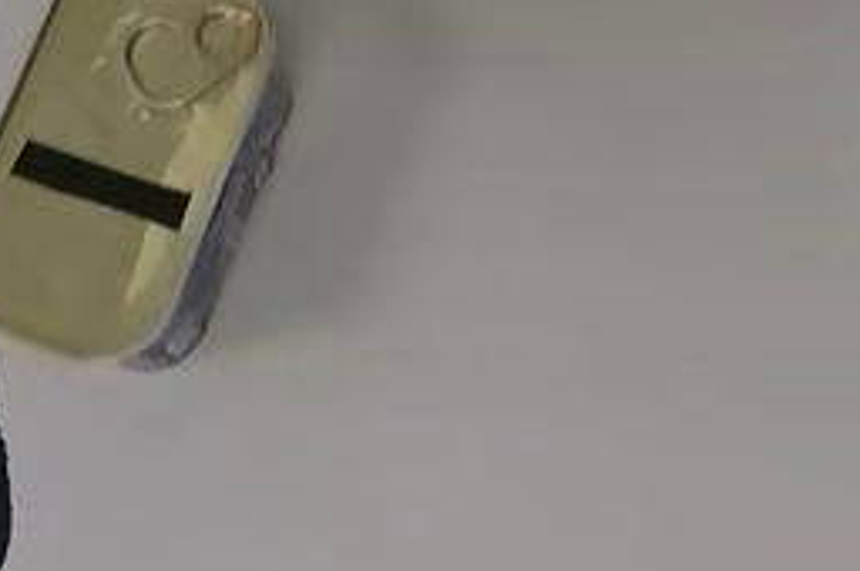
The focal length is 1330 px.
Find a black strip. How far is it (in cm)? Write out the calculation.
Position in the image: (45, 162)
Opposite edges: (19, 157), (187, 214)
Span in the image = sqrt((187 - 19)^2 + (214 - 157)^2) = 177 px
Physical span ≈ 4.3 cm
Distance = focal length * physical span / span in the image = 1330 * 4.3 / 177 = 32.3 cm
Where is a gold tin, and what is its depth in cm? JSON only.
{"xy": [132, 146], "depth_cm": 31.8}
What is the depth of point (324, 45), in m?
0.373
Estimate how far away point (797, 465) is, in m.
0.357
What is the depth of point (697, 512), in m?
0.354
